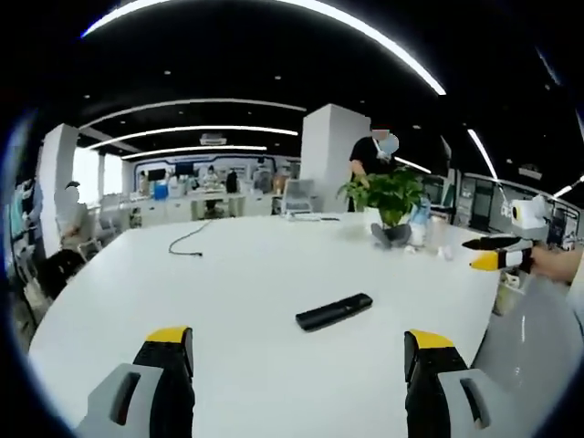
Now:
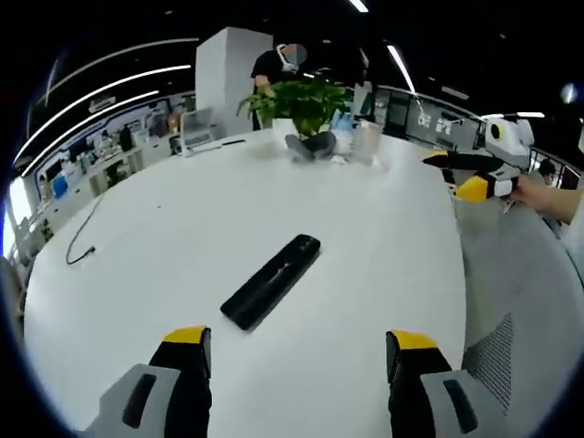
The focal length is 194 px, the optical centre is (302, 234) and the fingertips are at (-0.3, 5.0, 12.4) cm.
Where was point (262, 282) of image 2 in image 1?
[328, 310]
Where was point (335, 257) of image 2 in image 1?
[382, 312]
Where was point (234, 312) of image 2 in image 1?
[304, 319]
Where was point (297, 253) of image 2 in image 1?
[356, 302]
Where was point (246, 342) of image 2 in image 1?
[304, 339]
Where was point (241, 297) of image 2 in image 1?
[311, 313]
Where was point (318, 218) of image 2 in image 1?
[378, 286]
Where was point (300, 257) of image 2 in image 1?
[357, 305]
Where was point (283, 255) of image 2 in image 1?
[347, 301]
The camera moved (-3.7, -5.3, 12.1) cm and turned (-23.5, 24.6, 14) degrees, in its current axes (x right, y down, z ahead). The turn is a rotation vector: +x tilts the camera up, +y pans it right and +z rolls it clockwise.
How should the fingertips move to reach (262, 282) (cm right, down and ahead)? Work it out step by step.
Match in image 1: (328, 310)
Lens distortion: too large to triangulate
Estimated depth ≈ 20.5 cm
Right of the camera = (x − centre x) × depth / focal length = (262 − 302) × 20.5 / 194 = -4.2 cm
Down from the camera = (y − centre y) × depth / focal length = (282 − 234) × 20.5 / 194 = 5.1 cm
From the fingertips = (right, down, depth) − fingertips = (-4.2, 5.1, 20.5) − (-0.3, 5.0, 12.4) = (-3.9, 0.1, 8.1) cm
If I closed now, would that point be between the fingertips? no
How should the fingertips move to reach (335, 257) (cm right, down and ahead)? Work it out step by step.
Match in image 1: (382, 312)
Lens distortion: too large to triangulate
Estimated depth ≈ 25.3 cm
Right of the camera = (x − centre x) × depth / focal length = (335 − 302) × 25.3 / 194 = 4.3 cm
Down from the camera = (y − centre y) × depth / focal length = (257 − 234) × 25.3 / 194 = 3.0 cm
From the fingertips = (right, down, depth) − fingertips = (4.3, 3.0, 25.3) − (-0.3, 5.0, 12.4) = (4.6, -2.0, 12.9) cm
If I closed now, would that point be between the fingertips? no
